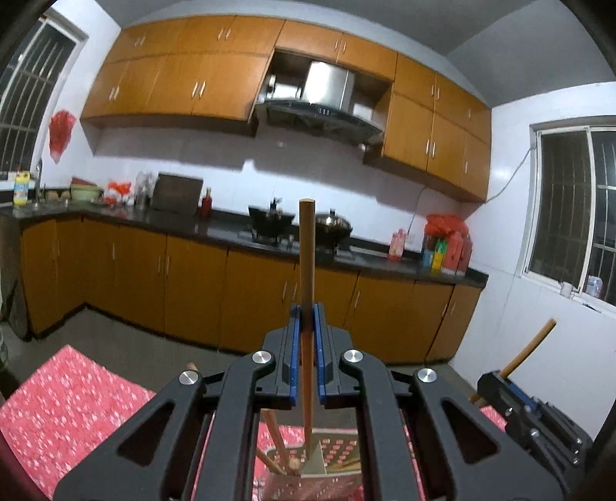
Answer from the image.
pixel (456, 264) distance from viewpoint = 1.685 metres
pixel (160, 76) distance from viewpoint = 1.121 metres
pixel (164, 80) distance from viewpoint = 1.137 metres
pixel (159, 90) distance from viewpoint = 1.149 metres
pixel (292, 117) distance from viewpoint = 1.419 metres
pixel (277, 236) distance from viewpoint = 1.503 metres
